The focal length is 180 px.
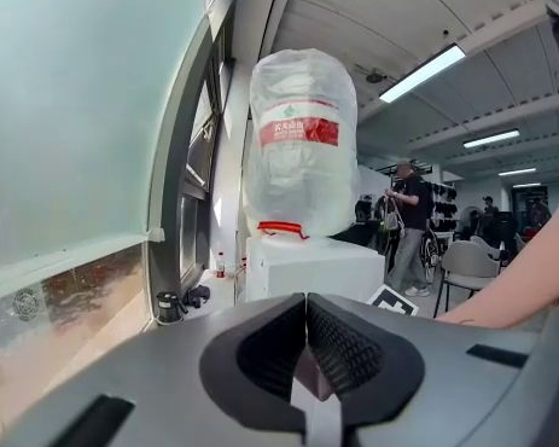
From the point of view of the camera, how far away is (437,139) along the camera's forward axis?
270.7cm

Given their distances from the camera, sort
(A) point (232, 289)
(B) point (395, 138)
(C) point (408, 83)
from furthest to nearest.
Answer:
(B) point (395, 138)
(C) point (408, 83)
(A) point (232, 289)

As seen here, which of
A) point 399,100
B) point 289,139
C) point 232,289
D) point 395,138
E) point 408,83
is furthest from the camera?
point 395,138

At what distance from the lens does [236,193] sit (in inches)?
63.70

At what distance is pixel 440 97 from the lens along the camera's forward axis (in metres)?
1.728

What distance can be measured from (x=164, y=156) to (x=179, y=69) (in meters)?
0.444

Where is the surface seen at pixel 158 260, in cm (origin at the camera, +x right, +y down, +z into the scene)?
(-49.4, 15.7, 69.5)

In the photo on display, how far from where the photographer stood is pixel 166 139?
0.670 m

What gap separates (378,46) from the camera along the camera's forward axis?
1.289m

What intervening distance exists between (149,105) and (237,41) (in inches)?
61.09

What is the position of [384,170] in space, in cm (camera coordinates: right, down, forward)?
(261.4, -128.7, 396.9)

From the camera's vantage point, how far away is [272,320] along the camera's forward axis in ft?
0.269

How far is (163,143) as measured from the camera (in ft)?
2.197

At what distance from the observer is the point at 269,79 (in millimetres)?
344

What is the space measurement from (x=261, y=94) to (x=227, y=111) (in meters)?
1.523

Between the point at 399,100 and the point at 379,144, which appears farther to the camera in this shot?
the point at 379,144

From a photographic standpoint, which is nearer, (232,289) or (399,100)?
(232,289)

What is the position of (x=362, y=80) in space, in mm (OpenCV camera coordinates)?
(1111, -1973, 1901)

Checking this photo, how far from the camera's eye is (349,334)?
0.072 m

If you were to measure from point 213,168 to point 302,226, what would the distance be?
1.446 meters

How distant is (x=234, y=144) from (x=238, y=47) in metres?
1.073

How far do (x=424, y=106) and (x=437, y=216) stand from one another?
7.991ft
